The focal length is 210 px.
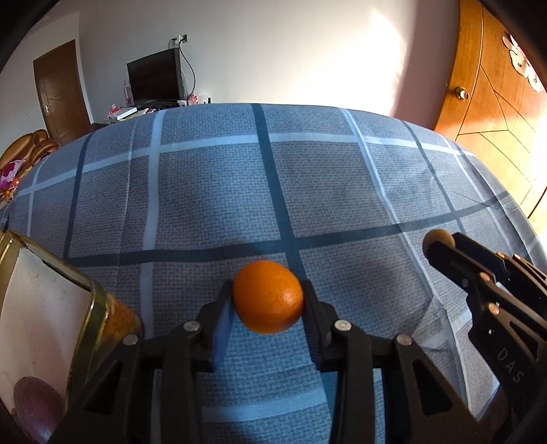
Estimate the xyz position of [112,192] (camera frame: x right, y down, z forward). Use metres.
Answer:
(-0.147, -0.039, 0.156)

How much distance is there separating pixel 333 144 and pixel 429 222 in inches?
5.03

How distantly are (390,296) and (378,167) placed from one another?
13.1cm

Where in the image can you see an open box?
(41,301)

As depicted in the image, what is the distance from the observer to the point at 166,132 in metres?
0.172

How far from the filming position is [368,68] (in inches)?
27.31

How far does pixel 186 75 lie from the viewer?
1.135m

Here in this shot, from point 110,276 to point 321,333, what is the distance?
15.0cm

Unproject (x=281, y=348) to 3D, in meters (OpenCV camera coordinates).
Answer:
(0.008, 0.065, 0.105)

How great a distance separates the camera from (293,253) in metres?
0.147

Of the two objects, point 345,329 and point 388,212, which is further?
point 388,212

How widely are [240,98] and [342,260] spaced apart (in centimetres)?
139.1

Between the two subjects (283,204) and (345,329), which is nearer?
(345,329)

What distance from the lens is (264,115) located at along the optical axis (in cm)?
18.5

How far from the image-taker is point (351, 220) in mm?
164

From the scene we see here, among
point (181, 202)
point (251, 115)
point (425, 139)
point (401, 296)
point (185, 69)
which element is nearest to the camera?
point (401, 296)

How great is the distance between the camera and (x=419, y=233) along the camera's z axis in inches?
6.28

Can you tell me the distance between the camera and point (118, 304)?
8.6 centimetres

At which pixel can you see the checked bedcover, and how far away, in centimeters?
(212, 191), 16.3 centimeters
